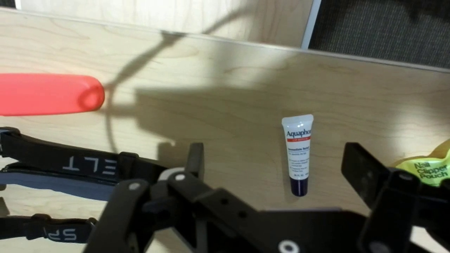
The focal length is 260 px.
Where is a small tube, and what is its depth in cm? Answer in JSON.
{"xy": [298, 154], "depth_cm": 24.4}
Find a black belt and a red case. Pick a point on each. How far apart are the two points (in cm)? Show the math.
Black belt: pixel (84, 163), depth ≈ 26.1 cm
Red case: pixel (52, 93), depth ≈ 25.1 cm
Gap in the image plane ≈ 7.4 cm
Depth gap = 26.1 - 25.1 = 1.0 cm
Straight-line distance = √(gap in the image plane² + depth gap²) = √(7.4² + 1.0²) = 7.5 cm
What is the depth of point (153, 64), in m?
0.242
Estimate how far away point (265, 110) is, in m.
0.249
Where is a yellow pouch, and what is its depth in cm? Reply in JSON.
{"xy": [430, 168], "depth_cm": 24.2}
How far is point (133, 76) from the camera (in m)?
0.248
